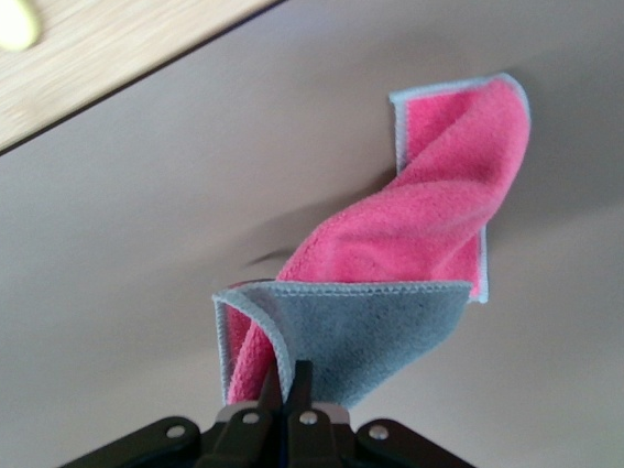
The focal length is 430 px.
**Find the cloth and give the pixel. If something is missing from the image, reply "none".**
[406, 263]

